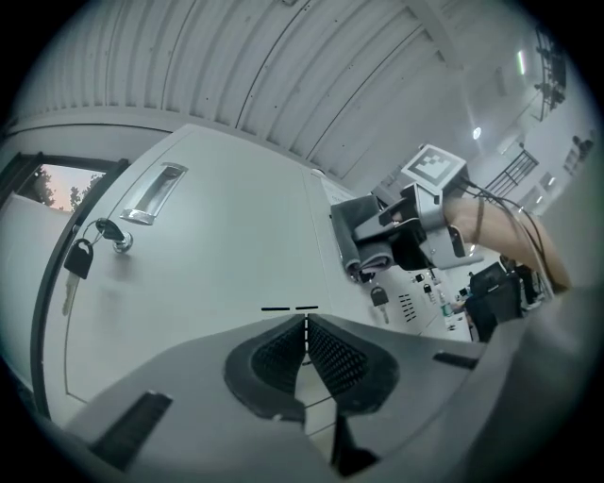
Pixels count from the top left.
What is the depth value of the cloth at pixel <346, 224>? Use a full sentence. The cloth at pixel <346, 224> is at a depth of 24.2 cm.
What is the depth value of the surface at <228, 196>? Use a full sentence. The surface at <228, 196> is at a depth of 17.3 cm.
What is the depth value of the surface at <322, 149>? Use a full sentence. The surface at <322, 149> is at a depth of 126.8 cm.
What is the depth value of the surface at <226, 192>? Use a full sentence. The surface at <226, 192> is at a depth of 17.4 cm.
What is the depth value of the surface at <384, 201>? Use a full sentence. The surface at <384, 201> is at a depth of 450.2 cm.
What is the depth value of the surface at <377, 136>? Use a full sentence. The surface at <377, 136> is at a depth of 113.5 cm.
